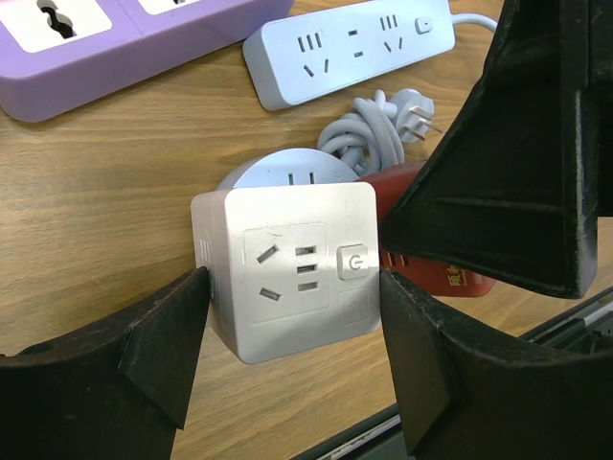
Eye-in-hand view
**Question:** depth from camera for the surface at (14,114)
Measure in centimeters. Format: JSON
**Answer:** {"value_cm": 15.0}

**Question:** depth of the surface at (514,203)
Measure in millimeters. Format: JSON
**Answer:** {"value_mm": 109}

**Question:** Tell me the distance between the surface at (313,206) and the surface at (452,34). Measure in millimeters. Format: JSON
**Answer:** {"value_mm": 234}

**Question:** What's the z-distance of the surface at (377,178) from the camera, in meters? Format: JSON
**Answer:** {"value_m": 0.177}

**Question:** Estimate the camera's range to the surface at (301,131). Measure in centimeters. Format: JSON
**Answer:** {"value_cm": 23.8}

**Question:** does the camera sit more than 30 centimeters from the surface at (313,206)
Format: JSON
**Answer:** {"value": false}

